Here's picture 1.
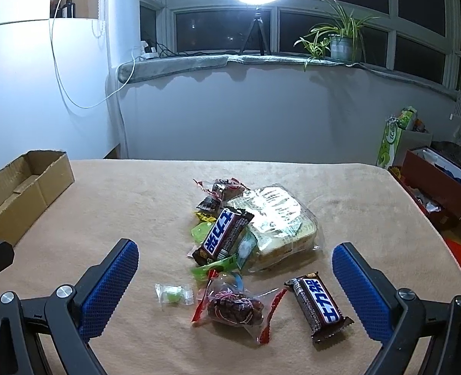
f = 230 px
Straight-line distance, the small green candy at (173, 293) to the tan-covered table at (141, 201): 18.7 centimetres.
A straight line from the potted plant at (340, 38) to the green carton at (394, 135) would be 42.9 centimetres long.
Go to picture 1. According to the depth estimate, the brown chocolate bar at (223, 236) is 24.9 centimetres from the camera.
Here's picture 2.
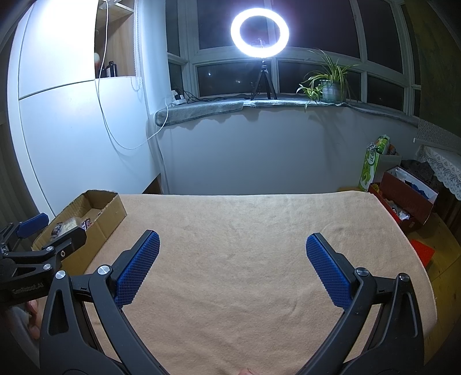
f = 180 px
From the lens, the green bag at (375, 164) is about 67.2 centimetres away.
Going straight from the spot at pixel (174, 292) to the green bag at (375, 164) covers 96.0 centimetres.
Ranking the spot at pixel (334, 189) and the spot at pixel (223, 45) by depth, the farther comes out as the spot at pixel (223, 45).
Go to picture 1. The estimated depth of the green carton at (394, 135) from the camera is 74.9 centimetres.
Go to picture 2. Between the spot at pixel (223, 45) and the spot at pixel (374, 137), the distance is 131.5 centimetres.
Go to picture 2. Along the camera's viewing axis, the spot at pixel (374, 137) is 69.1 centimetres out.
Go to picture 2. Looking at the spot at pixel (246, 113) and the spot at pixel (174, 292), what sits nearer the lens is the spot at pixel (174, 292).
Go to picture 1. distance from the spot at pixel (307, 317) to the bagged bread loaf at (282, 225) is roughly 10.8 centimetres
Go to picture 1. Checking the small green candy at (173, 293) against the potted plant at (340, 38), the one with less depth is the small green candy.
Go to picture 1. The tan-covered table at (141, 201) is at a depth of 35.8 centimetres.
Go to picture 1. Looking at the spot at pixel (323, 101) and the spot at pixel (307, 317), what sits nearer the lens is the spot at pixel (307, 317).
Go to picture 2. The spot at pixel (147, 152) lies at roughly 78.7 centimetres from the camera.
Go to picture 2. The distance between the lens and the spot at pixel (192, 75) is 130.8 centimetres.
